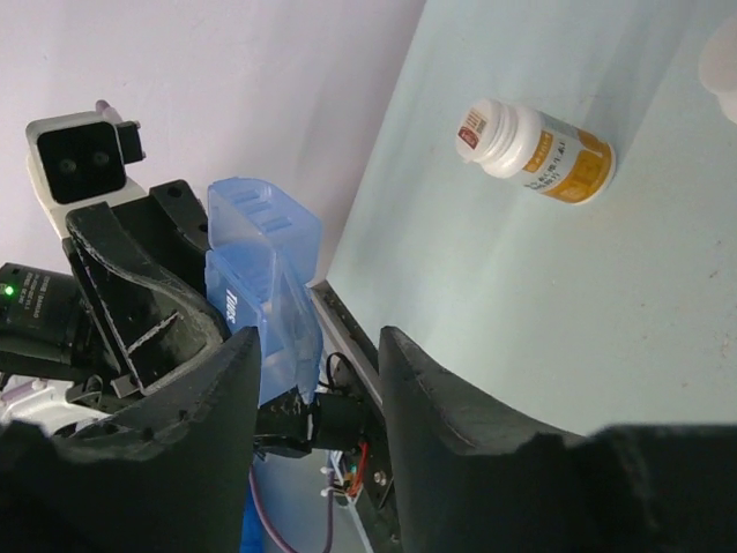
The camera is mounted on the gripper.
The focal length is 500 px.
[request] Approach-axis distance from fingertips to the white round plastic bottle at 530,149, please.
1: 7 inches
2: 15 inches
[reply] 1
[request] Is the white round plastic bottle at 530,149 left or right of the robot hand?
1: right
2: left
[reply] 1
